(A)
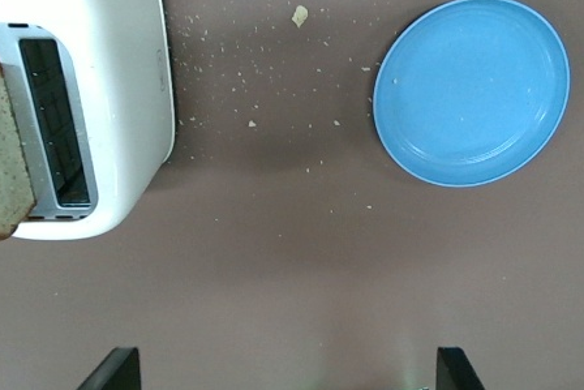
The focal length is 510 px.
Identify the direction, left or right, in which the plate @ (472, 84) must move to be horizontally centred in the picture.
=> left
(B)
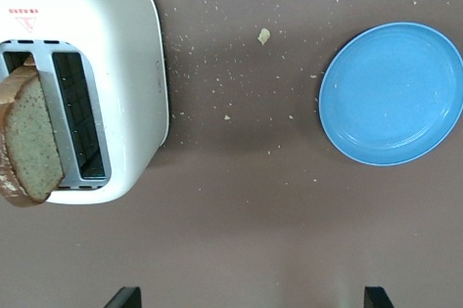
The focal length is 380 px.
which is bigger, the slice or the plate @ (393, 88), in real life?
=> the plate
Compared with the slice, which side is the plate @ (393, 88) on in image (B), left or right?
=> right
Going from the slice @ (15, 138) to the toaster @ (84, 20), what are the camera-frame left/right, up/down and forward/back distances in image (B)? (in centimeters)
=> right: 4.6cm, up: 10.1cm and forward: 1.8cm
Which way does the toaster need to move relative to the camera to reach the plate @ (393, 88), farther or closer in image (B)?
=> farther
